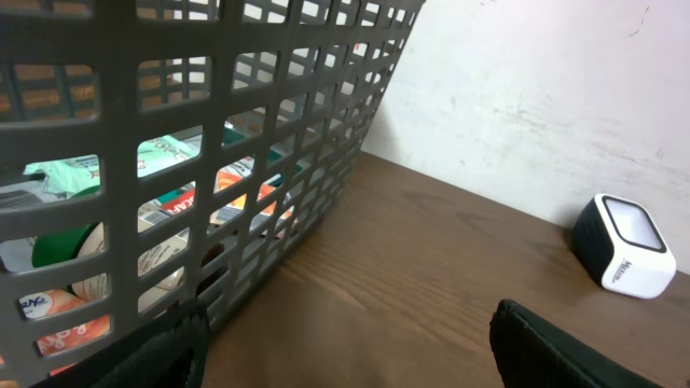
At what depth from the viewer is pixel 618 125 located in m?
0.498

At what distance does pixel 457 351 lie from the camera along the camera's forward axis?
0.309 m

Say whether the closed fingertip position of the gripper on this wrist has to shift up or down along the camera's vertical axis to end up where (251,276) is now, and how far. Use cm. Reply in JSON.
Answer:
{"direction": "down", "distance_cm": 2.5}

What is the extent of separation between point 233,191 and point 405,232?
0.318 metres

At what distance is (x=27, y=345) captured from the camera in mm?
107

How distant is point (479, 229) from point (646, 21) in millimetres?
338

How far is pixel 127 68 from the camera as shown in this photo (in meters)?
0.084

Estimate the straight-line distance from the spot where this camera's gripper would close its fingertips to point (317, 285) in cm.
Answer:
24.3

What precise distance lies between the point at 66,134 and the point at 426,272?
359mm

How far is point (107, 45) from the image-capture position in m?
0.077

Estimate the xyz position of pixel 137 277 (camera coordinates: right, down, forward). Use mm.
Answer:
(-76, 30, 125)

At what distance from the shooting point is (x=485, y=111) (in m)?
0.543

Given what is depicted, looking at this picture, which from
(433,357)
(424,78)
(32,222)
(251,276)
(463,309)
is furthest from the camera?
(424,78)

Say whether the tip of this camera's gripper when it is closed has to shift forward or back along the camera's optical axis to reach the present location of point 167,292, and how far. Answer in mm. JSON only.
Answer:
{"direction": "forward", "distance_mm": 57}

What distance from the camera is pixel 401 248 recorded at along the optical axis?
41.4cm

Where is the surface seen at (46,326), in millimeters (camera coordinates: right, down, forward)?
(-94, 41, 108)

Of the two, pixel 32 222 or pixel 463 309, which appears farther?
pixel 463 309

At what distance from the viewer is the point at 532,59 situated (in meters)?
0.498

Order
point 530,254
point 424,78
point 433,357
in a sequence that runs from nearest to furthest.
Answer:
1. point 433,357
2. point 530,254
3. point 424,78

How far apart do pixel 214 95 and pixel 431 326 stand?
0.289 metres

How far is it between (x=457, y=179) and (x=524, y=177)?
0.104 meters

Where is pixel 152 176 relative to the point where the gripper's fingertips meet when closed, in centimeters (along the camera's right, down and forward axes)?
(-6.0, -3.9, 1.3)

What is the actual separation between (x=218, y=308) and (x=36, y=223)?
145mm

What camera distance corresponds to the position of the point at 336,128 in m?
0.258

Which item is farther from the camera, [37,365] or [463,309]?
[463,309]

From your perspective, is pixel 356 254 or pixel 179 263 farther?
pixel 356 254

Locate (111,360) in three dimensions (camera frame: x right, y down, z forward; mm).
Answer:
(-42, 30, 62)
